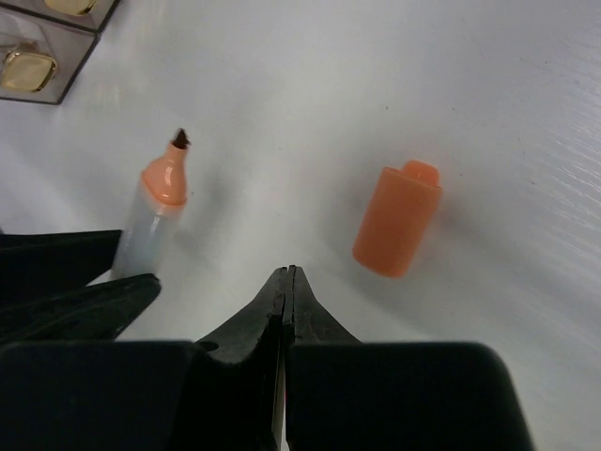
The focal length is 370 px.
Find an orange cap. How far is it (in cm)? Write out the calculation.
Location: (408, 193)
Endpoints: (376, 273), (420, 162)
Span in the image = √((420 − 376)² + (273 − 162)²) = 119 px
Actual span ≈ 4.6 cm
Distance = focal length × actual span / span in the image = 370 × 4.6 / 119 = 14.3 cm
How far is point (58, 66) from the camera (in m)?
0.251
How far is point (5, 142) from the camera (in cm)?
35.8
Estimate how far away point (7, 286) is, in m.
0.150
